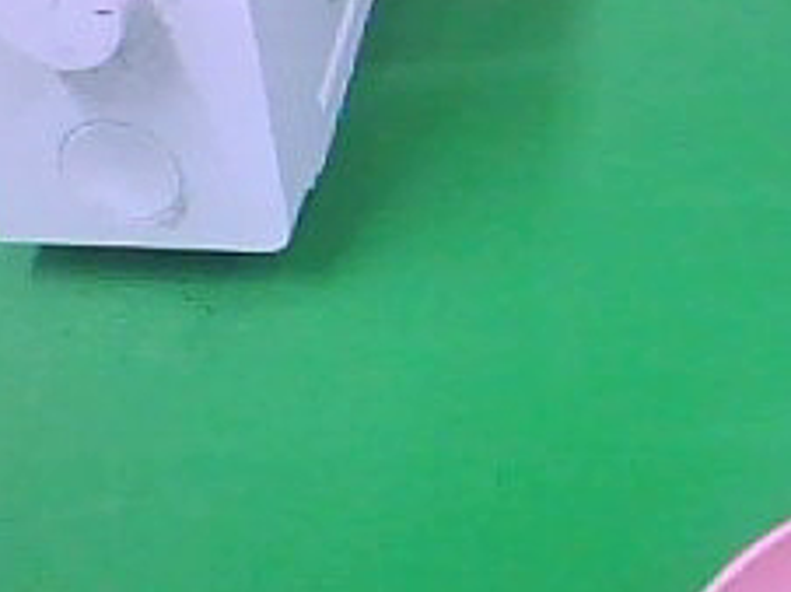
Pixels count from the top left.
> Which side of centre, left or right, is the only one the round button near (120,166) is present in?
left
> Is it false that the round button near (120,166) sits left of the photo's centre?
no
